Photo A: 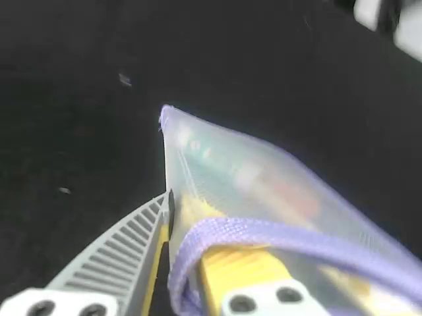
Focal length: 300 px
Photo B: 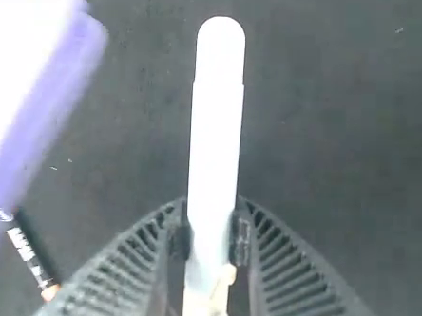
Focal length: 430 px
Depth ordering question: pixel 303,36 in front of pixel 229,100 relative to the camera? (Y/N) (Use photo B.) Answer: N
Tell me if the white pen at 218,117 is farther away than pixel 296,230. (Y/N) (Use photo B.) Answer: N
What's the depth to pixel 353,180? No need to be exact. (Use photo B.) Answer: 0.27 meters
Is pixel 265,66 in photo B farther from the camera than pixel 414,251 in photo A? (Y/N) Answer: N
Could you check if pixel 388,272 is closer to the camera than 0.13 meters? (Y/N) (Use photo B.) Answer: N
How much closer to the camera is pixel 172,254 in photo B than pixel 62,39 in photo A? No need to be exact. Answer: 0.17 meters
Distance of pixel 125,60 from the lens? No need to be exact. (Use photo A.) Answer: 0.31 meters
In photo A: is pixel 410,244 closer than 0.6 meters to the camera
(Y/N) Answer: Y
